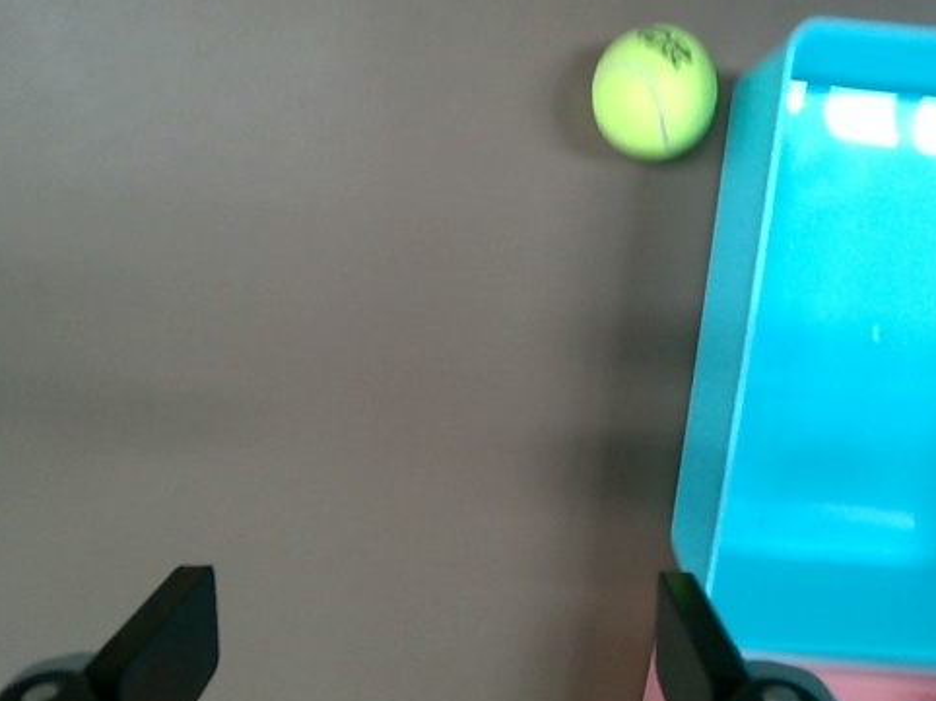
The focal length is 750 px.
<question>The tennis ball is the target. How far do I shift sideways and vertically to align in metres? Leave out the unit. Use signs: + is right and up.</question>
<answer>(+0.097, +0.146)</answer>
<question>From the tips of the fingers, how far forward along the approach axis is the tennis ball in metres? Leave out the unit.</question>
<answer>0.240</answer>
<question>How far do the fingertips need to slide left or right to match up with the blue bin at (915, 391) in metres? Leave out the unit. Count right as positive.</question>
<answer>+0.287</answer>
